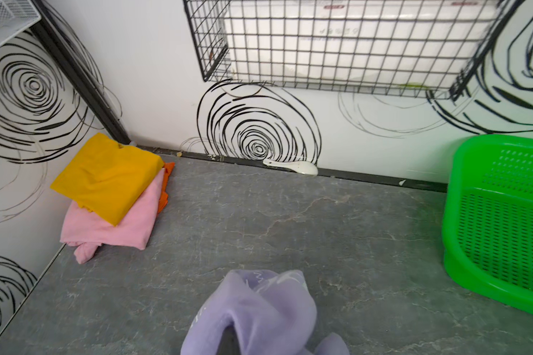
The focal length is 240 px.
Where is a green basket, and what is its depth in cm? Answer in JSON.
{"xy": [521, 203], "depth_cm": 42.9}
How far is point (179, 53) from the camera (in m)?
0.496
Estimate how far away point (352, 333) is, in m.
0.376
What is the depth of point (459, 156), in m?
0.400
